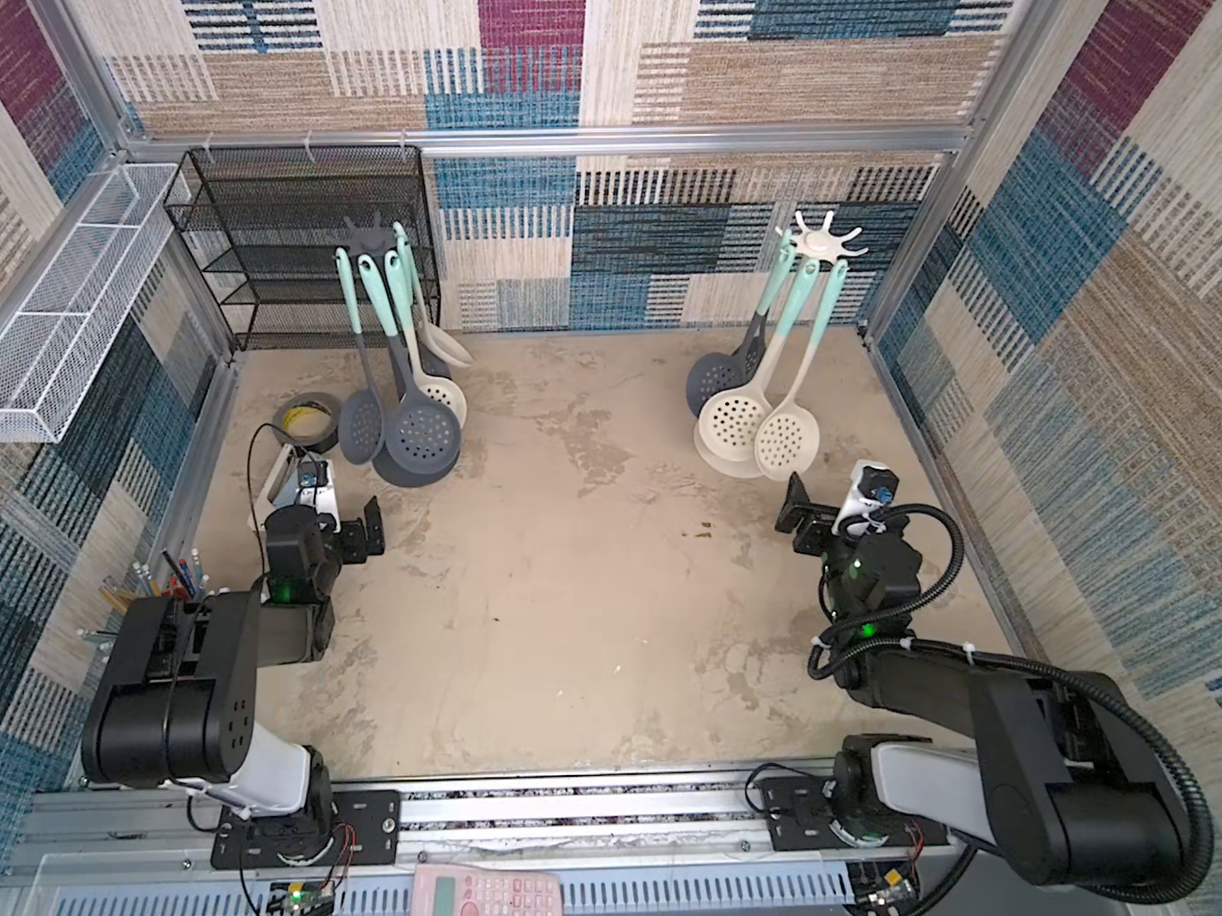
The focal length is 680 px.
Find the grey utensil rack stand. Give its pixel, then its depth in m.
(372, 241), 0.762 m
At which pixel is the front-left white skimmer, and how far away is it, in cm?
(441, 397), 95.5 cm
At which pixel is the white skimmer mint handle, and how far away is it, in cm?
(447, 347), 106.5 cm
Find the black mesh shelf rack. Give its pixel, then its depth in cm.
(266, 222), 108.2 cm
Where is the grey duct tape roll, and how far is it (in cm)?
(320, 447), 106.9 cm
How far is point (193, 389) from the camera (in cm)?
116.7
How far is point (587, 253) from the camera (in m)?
1.139
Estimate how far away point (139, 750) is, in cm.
44.2
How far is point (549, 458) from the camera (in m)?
1.065
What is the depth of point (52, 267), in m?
0.769
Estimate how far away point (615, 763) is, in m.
0.796
